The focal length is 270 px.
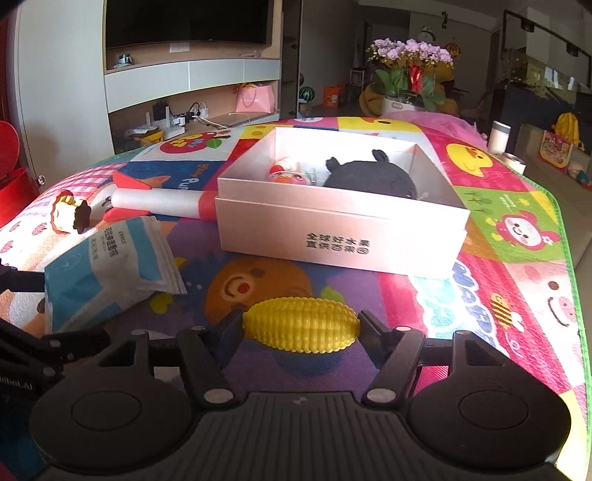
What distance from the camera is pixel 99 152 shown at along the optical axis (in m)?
0.979

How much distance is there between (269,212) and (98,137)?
1261 millimetres

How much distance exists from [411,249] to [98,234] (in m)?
0.248

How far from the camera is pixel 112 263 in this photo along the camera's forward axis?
0.508 feet

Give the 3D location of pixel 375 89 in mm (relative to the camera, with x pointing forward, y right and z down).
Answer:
(1204, 386, -814)

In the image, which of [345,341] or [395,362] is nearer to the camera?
[395,362]

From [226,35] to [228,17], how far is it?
0.149 metres

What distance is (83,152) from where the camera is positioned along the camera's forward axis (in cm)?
89.5

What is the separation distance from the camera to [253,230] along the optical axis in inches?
8.55

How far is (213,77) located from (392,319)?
1.873 meters

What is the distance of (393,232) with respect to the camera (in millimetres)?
198

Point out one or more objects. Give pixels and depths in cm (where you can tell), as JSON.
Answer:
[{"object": "open pink box", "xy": [333, 236], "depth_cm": 20.8}, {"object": "black plush", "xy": [370, 177], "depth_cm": 22.3}, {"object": "yellow corn toy", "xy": [302, 329], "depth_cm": 11.1}, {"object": "small pink toy", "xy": [292, 175]}, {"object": "flower pot", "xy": [407, 81], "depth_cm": 104.3}]

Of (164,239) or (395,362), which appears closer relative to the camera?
(395,362)

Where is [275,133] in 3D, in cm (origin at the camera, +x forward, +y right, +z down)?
(34.6, -3.3, -15.5)

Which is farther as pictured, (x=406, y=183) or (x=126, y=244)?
(x=406, y=183)

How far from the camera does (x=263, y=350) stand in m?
0.161

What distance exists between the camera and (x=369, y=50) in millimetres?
1093

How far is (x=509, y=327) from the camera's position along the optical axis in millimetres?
197
